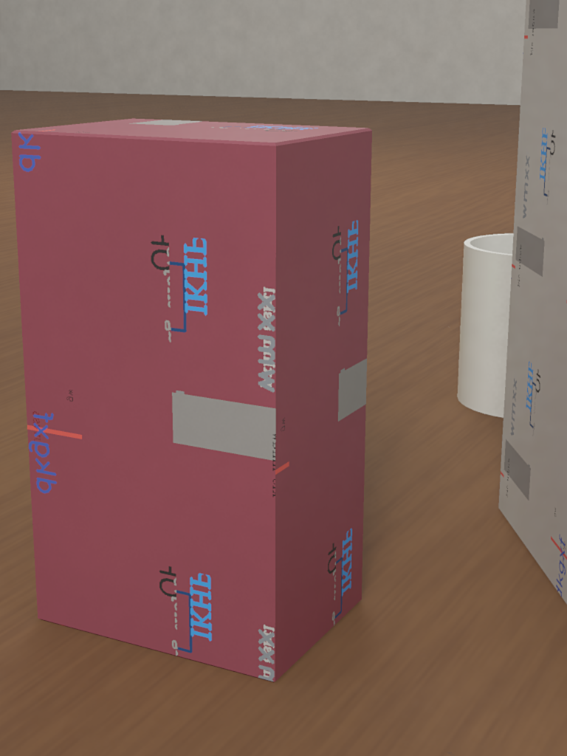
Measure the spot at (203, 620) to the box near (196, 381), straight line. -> 0.078 metres
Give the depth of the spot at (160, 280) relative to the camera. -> 0.364 metres
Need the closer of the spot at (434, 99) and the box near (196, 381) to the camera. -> the box near (196, 381)
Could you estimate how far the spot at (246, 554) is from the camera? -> 0.373 metres
